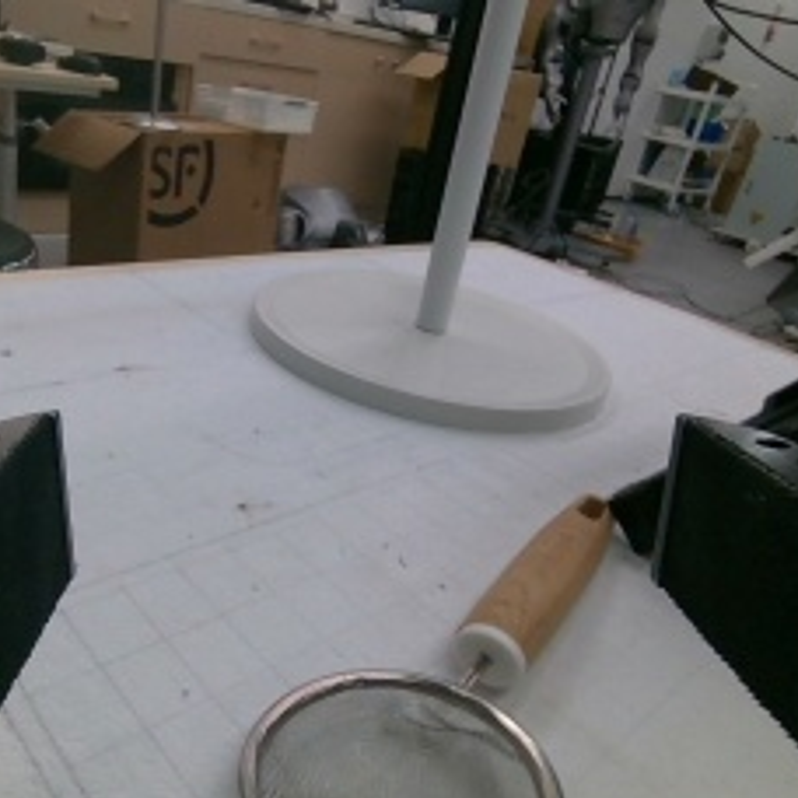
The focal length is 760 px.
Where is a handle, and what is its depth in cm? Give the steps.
Position in the image: (516, 621)
Edge pixels: (512, 565), (569, 611)
Size in the image = sqrt((569 - 512)**2 + (611 - 565)**2) = 73 px
Actual size ~ 2.2 cm
Distance = focal length * actual size / size in the image = 760 * 2.2 / 73 = 22.9 cm
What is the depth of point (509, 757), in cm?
19.7
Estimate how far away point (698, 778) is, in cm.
20.1
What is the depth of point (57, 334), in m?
0.392
